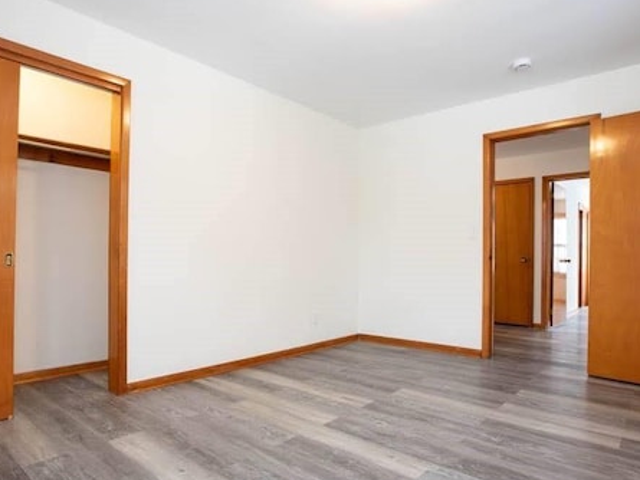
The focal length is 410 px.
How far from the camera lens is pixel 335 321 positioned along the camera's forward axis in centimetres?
479

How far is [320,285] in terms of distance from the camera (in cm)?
462

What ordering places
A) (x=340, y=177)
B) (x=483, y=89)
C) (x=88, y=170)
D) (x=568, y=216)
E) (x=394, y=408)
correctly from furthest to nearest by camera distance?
1. (x=568, y=216)
2. (x=340, y=177)
3. (x=483, y=89)
4. (x=88, y=170)
5. (x=394, y=408)

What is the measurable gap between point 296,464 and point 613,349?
2.97 meters

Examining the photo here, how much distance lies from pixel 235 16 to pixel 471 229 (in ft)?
9.94

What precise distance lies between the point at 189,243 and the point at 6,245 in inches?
48.8

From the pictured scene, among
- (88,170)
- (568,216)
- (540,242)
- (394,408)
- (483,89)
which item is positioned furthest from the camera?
(568,216)

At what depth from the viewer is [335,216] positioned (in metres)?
4.88

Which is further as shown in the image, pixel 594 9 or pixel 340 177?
pixel 340 177

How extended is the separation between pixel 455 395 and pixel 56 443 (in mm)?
2554

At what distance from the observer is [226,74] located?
3609 mm

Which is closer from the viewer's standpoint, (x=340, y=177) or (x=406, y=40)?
(x=406, y=40)

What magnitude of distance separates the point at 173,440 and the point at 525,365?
3.28 metres

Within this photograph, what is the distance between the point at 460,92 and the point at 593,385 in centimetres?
281

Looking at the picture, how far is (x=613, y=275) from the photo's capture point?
140 inches

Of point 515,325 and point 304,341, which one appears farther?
point 515,325

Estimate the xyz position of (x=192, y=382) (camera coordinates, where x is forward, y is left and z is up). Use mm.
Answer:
(3132, 1021, -1134)

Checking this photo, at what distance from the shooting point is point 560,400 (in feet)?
9.79

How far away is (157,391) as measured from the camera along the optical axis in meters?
2.88

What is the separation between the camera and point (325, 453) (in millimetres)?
2042

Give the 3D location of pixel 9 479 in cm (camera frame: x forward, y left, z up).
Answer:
(166, 137, -105)

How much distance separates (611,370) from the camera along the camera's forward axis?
11.5ft

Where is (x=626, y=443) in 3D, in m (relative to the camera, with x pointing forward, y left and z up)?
(2.29, -1.63, -1.09)
